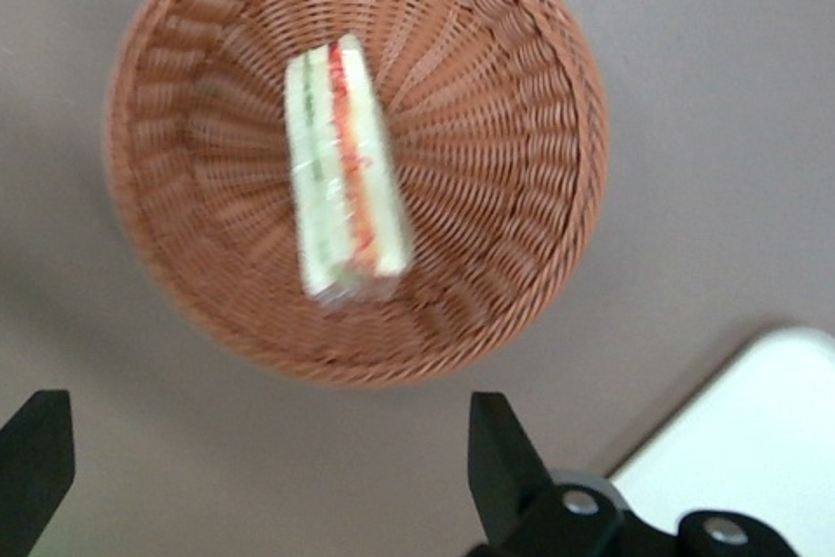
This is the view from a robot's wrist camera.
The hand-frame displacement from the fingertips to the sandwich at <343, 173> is 2.2 centimeters to the right, 2.6 centimeters up and 19.8 centimeters forward.
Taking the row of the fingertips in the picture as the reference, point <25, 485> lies below it.
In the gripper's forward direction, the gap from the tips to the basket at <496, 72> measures 26.4 centimeters.
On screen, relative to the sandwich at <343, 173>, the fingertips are lower.
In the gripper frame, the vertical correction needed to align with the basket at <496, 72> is 7.8 centimeters up.
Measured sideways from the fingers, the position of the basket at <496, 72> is 11.7 centimeters to the right.
